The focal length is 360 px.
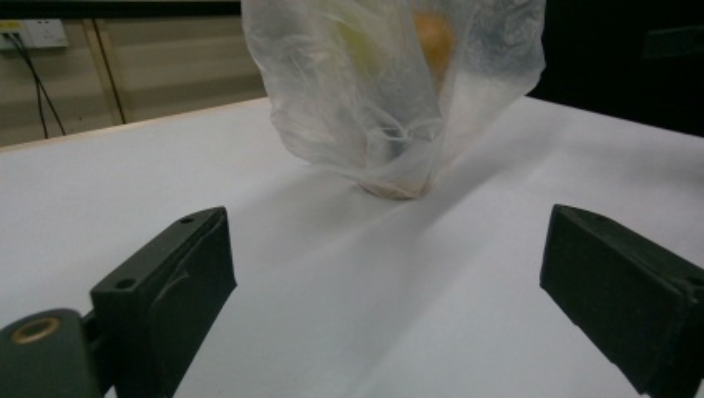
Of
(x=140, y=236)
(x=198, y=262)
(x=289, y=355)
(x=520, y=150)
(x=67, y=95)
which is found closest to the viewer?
(x=198, y=262)

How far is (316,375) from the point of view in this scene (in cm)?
17.4

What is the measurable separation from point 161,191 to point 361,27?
0.22m

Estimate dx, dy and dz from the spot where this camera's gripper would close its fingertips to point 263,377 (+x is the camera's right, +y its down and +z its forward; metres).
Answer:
(-0.053, 0.079, 0.060)

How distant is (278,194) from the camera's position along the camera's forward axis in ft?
0.99

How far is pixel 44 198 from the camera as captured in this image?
0.29 meters

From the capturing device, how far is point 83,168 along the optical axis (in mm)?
335

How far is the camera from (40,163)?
0.34m

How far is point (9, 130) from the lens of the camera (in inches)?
46.87

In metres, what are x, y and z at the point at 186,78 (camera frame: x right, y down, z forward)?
(-0.705, -0.515, 1.528)

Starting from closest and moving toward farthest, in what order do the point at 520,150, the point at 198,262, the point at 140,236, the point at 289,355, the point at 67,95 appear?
the point at 198,262 → the point at 289,355 → the point at 140,236 → the point at 520,150 → the point at 67,95

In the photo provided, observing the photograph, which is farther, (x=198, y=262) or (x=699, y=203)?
(x=699, y=203)

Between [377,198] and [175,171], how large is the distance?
19.0 cm

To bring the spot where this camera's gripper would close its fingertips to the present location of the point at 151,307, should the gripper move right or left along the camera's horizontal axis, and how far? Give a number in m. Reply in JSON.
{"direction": "left", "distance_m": 0.043}

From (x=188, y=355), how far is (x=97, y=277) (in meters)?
0.20

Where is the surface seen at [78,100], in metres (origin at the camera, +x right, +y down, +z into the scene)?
(-0.994, -0.361, 1.299)

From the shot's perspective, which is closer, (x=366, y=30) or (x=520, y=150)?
(x=366, y=30)

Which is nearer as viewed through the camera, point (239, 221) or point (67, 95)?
point (239, 221)

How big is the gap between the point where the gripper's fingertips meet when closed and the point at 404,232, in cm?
15.3

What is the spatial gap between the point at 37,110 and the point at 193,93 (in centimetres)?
54.1

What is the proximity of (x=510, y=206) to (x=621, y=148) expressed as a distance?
7.38 inches

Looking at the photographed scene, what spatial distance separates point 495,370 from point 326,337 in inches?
3.40

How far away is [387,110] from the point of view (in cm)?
21.6

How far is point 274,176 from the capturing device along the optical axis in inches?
12.89

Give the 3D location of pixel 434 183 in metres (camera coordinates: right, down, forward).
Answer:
(0.071, -0.014, 0.311)

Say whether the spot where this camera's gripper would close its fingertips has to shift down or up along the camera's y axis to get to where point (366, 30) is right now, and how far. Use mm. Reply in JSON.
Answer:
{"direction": "up", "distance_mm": 96}

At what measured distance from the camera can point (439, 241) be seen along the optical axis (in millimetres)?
255
